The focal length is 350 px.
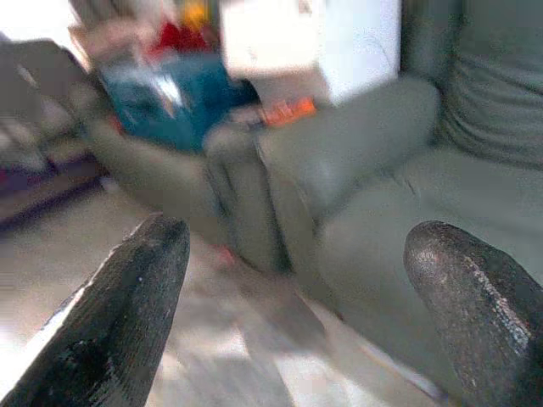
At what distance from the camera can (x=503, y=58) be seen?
826mm

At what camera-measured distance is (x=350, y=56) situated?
2.800 ft

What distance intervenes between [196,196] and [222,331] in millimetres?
417

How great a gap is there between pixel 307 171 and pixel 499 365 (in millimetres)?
660

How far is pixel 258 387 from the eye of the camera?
2.852ft

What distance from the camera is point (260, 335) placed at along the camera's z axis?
0.990m

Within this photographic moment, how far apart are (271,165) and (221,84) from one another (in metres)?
0.383

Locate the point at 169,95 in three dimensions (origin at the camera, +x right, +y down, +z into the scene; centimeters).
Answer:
(-31.2, -32.3, 100.9)

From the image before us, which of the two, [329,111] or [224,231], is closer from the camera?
[329,111]

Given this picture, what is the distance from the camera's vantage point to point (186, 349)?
0.989 meters

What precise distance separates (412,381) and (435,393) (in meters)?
0.051

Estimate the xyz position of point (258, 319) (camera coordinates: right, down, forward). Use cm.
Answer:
(-4.9, 34.9, 103.7)

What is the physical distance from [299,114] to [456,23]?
0.510 m

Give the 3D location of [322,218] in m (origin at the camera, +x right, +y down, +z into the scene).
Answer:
(0.104, 0.030, 0.738)

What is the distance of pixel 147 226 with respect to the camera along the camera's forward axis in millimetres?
83

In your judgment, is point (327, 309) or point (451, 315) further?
point (327, 309)

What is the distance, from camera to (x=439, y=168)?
33.45 inches

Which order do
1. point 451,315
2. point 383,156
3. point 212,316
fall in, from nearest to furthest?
point 451,315
point 383,156
point 212,316

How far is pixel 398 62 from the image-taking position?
1.000 meters

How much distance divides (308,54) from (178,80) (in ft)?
1.274

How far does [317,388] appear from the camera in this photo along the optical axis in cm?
84.5

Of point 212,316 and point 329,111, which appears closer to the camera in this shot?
point 329,111

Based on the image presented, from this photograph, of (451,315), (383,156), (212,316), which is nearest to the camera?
(451,315)
